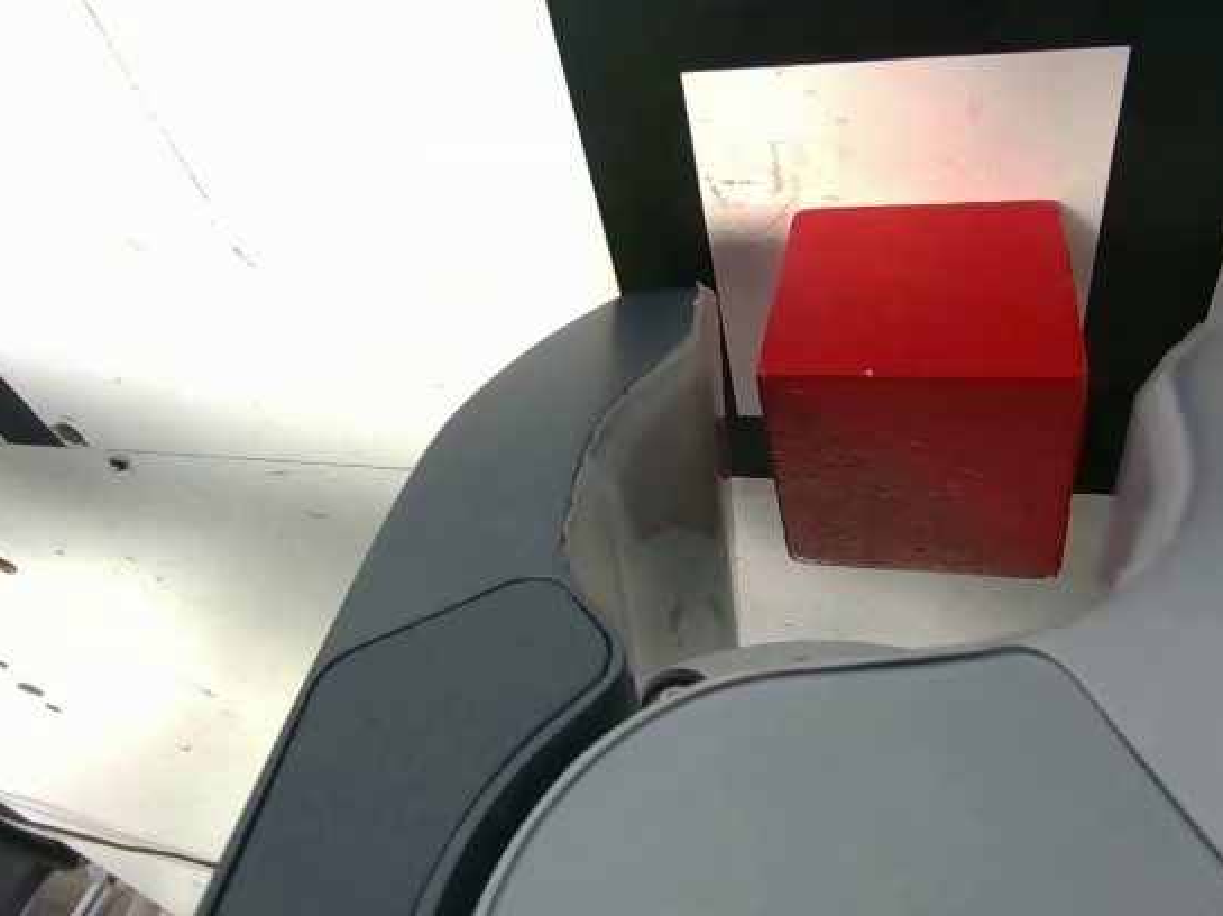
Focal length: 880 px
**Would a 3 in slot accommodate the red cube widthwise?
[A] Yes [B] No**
A

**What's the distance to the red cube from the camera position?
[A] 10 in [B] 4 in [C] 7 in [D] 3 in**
B

